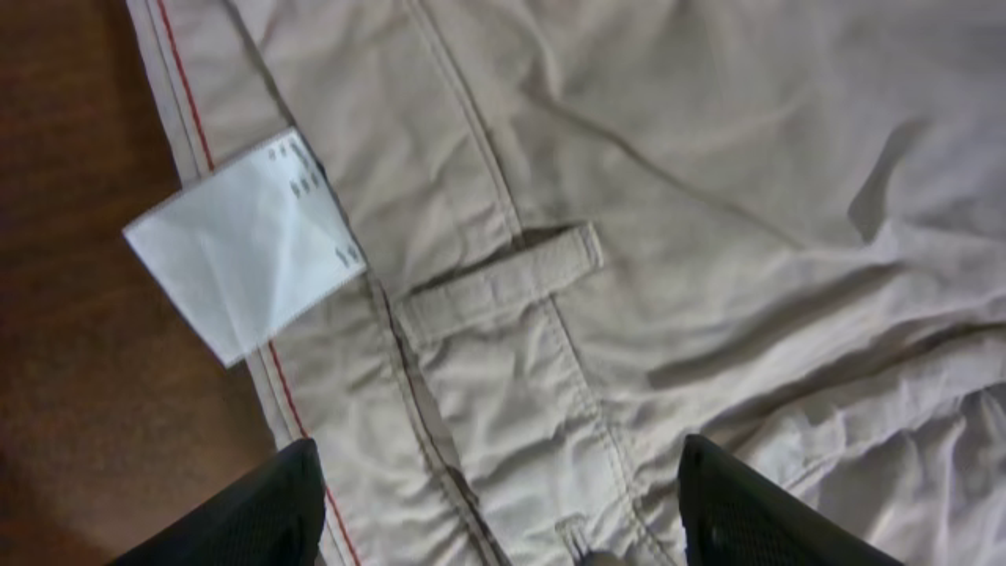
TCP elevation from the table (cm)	5.3
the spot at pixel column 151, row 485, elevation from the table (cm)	0.0
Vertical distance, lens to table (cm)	14.2
